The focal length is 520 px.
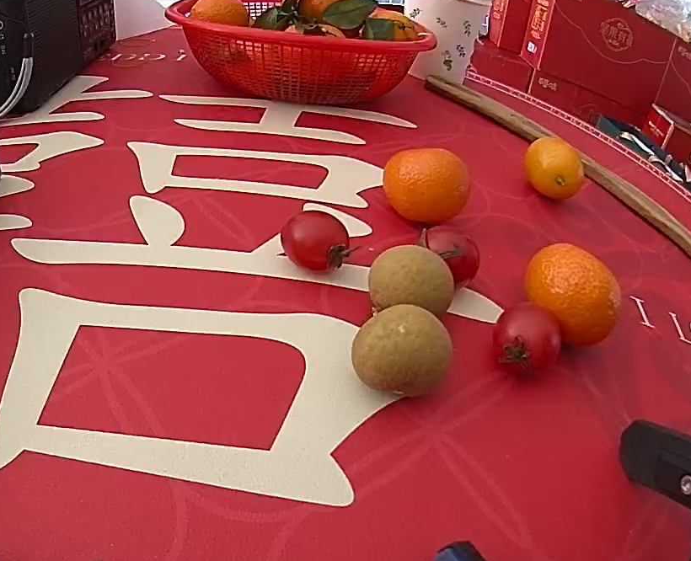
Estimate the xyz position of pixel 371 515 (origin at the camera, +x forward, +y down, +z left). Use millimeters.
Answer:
(117, 56, -8)

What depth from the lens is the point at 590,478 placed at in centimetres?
14.1

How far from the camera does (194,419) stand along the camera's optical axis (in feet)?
0.418

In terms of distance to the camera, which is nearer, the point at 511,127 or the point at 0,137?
the point at 0,137

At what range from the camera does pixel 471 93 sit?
37.3 centimetres

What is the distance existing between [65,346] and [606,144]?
0.441 metres

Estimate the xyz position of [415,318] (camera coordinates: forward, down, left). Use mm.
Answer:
(140, 10, -19)

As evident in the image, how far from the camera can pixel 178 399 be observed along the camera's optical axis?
131 mm

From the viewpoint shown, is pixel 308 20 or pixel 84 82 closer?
pixel 308 20

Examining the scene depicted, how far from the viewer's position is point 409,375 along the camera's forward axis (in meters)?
0.136

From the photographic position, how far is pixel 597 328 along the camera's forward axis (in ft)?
0.545

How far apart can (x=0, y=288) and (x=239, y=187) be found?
0.107m

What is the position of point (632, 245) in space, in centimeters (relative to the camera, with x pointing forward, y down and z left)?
(26.6, -2.9, -16.6)

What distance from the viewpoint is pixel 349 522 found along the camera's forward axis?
0.377 feet

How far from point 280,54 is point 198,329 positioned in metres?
0.178

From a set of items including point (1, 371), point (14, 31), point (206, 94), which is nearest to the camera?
point (1, 371)

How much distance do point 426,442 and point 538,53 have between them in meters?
1.421

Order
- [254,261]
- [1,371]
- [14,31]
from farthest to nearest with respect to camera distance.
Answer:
1. [14,31]
2. [254,261]
3. [1,371]

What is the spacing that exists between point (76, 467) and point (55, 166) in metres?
0.166

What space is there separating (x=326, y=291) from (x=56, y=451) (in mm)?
100

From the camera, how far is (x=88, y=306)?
0.496 ft

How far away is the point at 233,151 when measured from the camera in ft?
0.804

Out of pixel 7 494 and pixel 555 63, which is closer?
pixel 7 494
